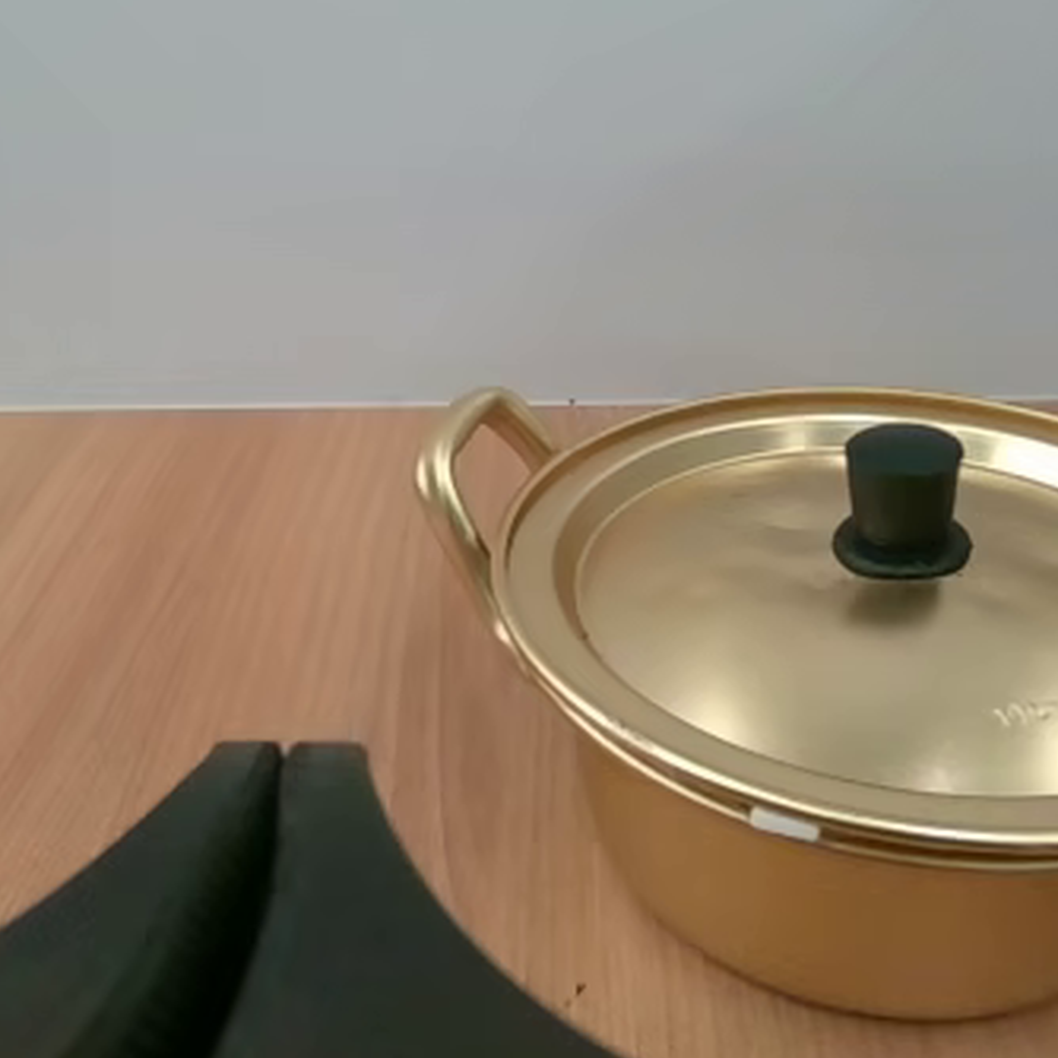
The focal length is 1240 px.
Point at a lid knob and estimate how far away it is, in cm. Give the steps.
Location: (901, 533)
Edge pixels: (902, 422), (902, 578)
Span in the image = 578 − 422 = 156 px
Real span ≈ 3.3 cm
Depth = focal length × real span / span in the image = 1240 × 3.3 / 156 = 26.2 cm
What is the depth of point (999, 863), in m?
0.20
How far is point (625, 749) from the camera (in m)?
0.23
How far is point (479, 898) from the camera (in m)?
0.29
